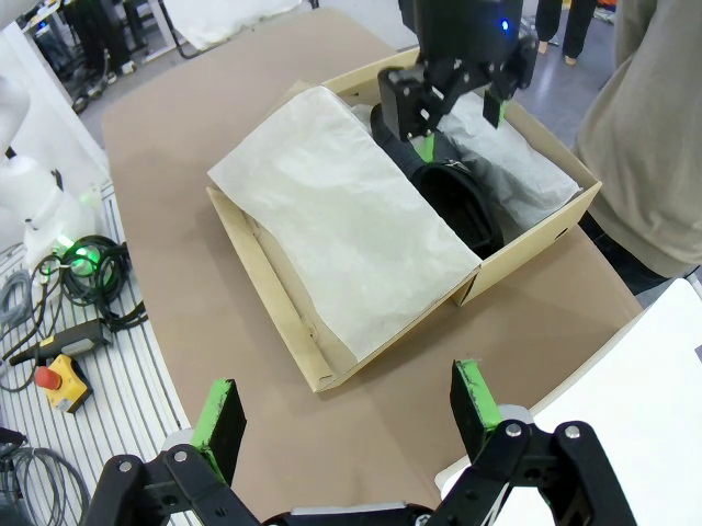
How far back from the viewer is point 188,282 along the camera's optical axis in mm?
525

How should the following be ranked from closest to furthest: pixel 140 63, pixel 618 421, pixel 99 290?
1. pixel 618 421
2. pixel 99 290
3. pixel 140 63

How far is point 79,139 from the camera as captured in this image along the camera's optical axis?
59.96 inches

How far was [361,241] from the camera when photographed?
0.448 metres

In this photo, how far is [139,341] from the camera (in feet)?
2.104

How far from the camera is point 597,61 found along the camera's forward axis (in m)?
2.094

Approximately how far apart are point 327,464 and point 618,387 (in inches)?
12.48

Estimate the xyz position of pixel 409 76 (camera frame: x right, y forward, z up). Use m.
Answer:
(0.044, 0.273, 0.147)

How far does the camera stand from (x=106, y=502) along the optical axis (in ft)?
0.229

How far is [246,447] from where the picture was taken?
42.6cm

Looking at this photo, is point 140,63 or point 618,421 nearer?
point 618,421

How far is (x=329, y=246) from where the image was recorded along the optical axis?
1.551 ft

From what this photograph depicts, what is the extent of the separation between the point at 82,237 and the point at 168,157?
0.255m

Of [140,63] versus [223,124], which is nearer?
[223,124]

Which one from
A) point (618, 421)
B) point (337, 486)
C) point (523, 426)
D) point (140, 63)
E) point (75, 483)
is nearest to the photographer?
point (523, 426)

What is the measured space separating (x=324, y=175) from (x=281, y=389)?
0.874ft

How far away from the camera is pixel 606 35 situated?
2272mm

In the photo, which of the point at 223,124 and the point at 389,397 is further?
the point at 223,124

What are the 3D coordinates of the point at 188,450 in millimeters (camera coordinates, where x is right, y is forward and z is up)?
(-44, 93, -49)

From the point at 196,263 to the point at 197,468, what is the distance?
490 mm

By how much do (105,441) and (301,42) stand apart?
2.870 ft

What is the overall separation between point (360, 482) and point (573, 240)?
430 mm

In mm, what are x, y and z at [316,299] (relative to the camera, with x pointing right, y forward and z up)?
(-42, 474, -35)
